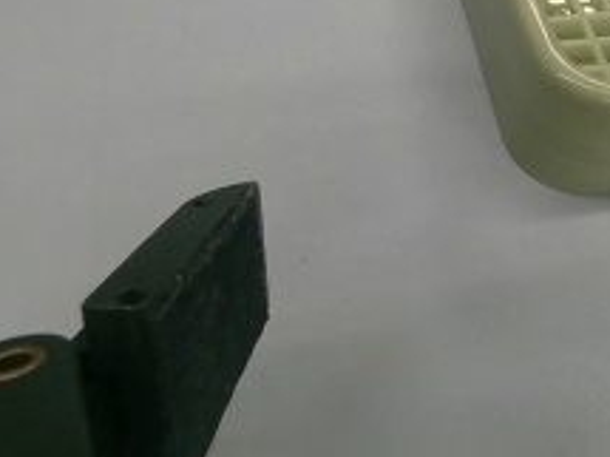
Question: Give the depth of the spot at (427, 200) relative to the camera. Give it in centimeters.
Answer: 15.1 cm from the camera.

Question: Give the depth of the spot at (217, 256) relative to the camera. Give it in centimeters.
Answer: 8.3 cm from the camera.

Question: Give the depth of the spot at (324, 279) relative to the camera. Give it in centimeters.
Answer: 14.3 cm from the camera.

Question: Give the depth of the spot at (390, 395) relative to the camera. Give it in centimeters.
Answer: 12.8 cm from the camera.

